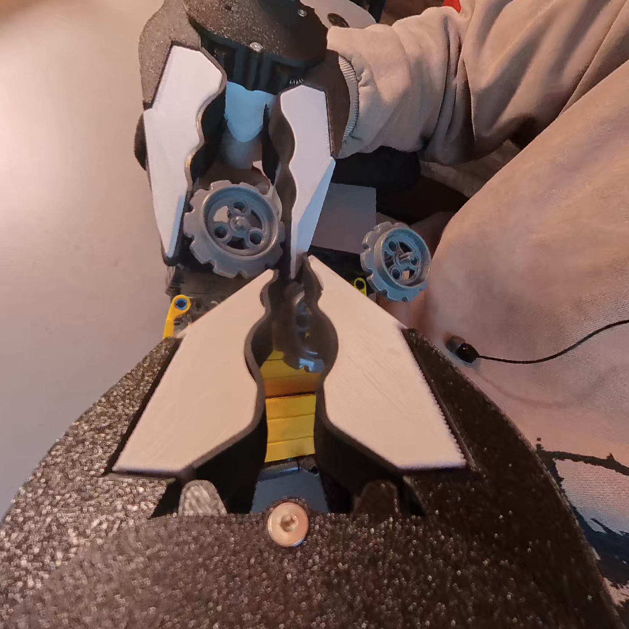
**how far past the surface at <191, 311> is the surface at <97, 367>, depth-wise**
about 6.5 cm

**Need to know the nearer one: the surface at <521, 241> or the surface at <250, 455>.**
the surface at <250, 455>

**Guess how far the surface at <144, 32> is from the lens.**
about 14.5 cm

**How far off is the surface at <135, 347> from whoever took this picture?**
about 22.1 cm

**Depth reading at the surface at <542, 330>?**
about 21.9 cm

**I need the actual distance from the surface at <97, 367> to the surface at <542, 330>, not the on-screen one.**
about 27.3 cm

